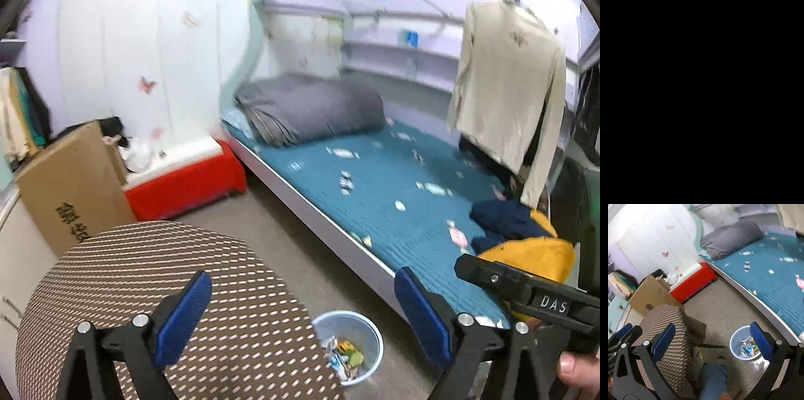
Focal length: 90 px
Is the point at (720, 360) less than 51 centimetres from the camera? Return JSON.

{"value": false}

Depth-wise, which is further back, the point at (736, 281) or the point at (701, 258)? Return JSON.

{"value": "point at (701, 258)"}

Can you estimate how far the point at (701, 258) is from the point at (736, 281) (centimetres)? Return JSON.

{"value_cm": 116.6}

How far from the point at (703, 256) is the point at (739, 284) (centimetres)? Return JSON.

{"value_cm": 108.9}

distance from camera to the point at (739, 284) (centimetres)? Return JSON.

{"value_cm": 69.4}

